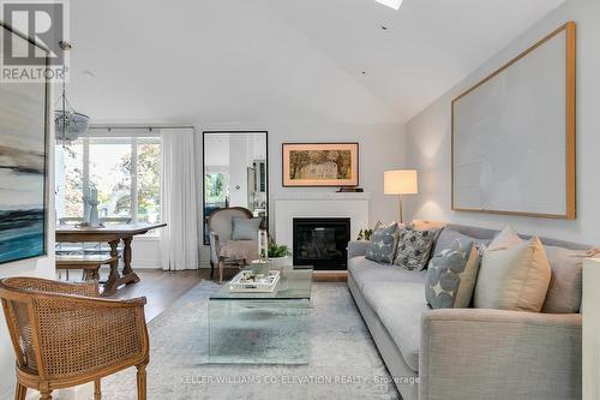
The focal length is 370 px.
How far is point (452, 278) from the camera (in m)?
1.988
